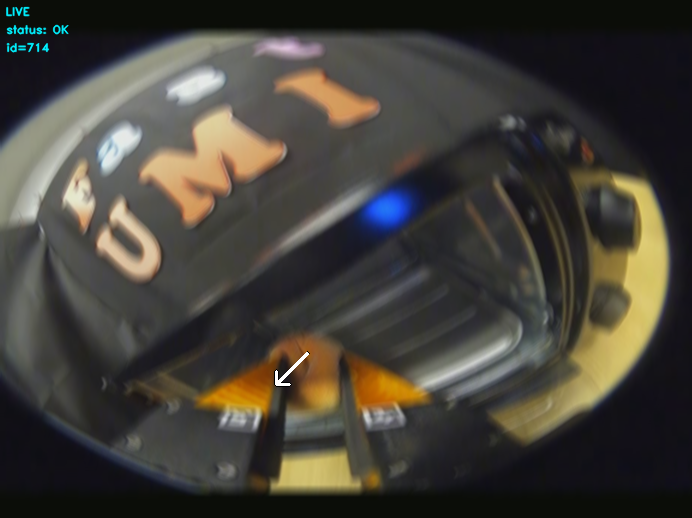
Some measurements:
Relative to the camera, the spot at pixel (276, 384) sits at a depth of 0.101 m.
